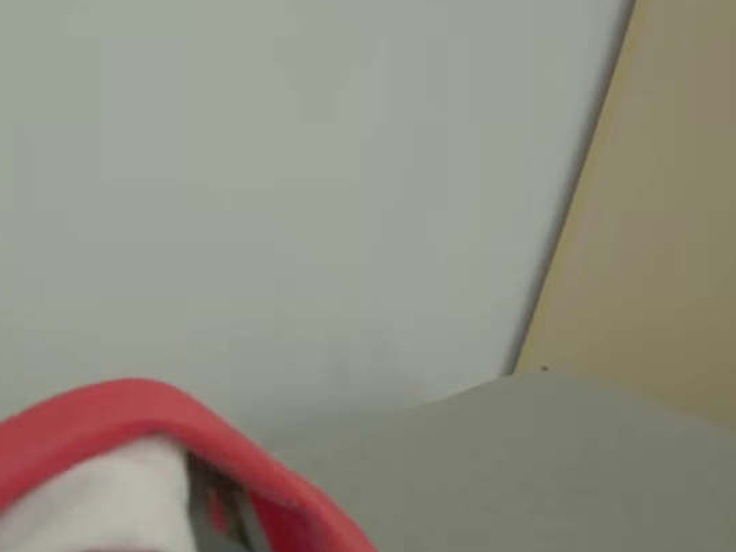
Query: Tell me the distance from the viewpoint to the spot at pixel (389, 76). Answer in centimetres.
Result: 73.9 centimetres.
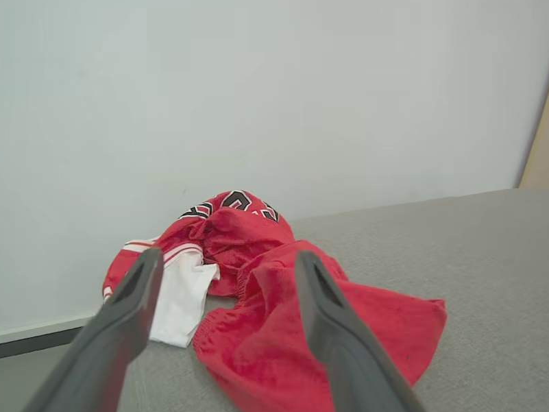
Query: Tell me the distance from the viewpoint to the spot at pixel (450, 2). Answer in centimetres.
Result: 91.1 centimetres.
